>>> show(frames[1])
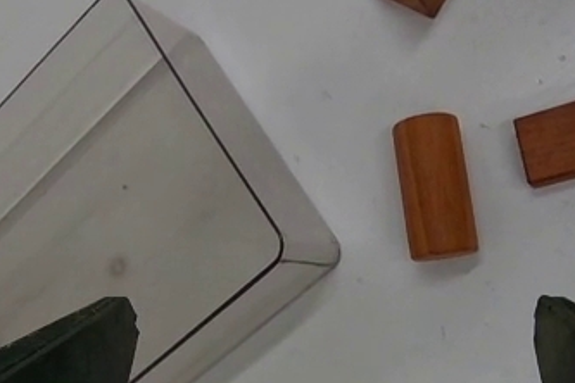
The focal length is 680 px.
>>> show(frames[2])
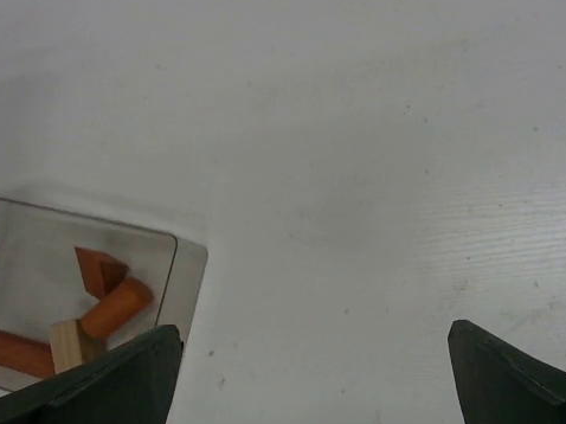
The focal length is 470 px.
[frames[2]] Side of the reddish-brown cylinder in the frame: left.
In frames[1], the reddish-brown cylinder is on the right.
